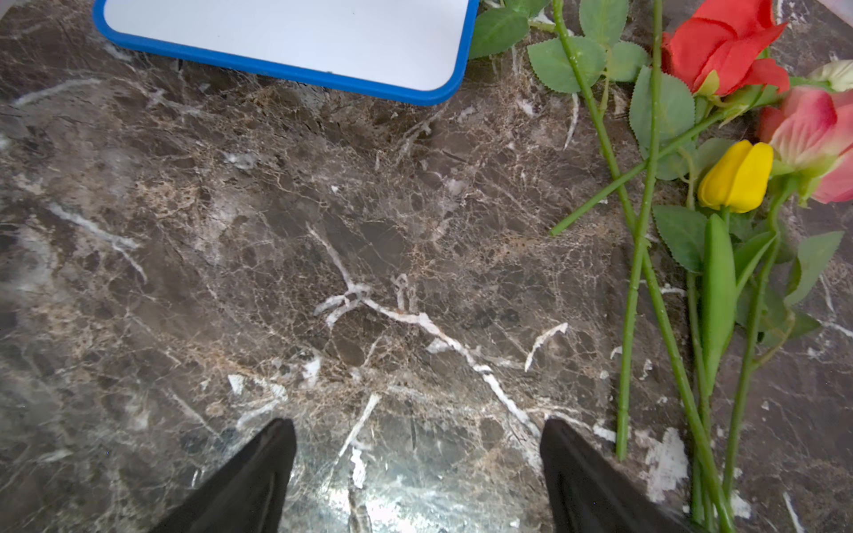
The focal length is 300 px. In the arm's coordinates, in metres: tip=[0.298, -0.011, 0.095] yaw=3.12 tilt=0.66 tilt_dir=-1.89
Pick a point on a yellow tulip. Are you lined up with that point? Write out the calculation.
Yellow tulip: pixel (733, 185)
Spot straight below the gripper: (385, 380)
Gap right in the image ≈ 0.231 m
Gap up in the image ≈ 0.117 m
Image right, in the arm's axes = (cos(yaw), sin(yaw)) = (cos(3.12), sin(3.12)) = (-1.000, 0.022)
Image up, in the arm's axes = (-sin(yaw), cos(yaw)) = (-0.022, -1.000)
Move = gap right × image right + gap up × image up = 0.231 × (-1.000, 0.022) + 0.117 × (-0.022, -1.000) = (-0.234, -0.112) m
Goal = tip + move = (0.298, -0.011) + (-0.234, -0.112) = (0.064, -0.123) m
Distance to move = √((-0.234)² + (-0.112)²) = 0.259 m
Lined up (within 0.02 m)? 0.259 ≥ 0.02, so no
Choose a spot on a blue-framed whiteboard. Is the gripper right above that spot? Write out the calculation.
Blue-framed whiteboard: pixel (386, 49)
Spot straight below the gripper: (385, 380)
Gap right in the image ≈ -0.007 m
Gap up in the image ≈ 0.170 m
Image right, in the arm's axes = (cos(yaw), sin(yaw)) = (cos(3.12), sin(3.12)) = (-1.000, 0.022)
Image up, in the arm's axes = (-sin(yaw), cos(yaw)) = (-0.022, -1.000)
Move = gap right × image right + gap up × image up = -0.007 × (-1.000, 0.022) + 0.170 × (-0.022, -1.000) = (0.003, -0.170) m
Goal = tip + move = (0.298, -0.011) + (0.003, -0.170) = (0.301, -0.181) m
Distance to move = √(0.003² + (-0.170)²) = 0.170 m
Lined up (within 0.02 m)? 0.170 ≥ 0.02, so no
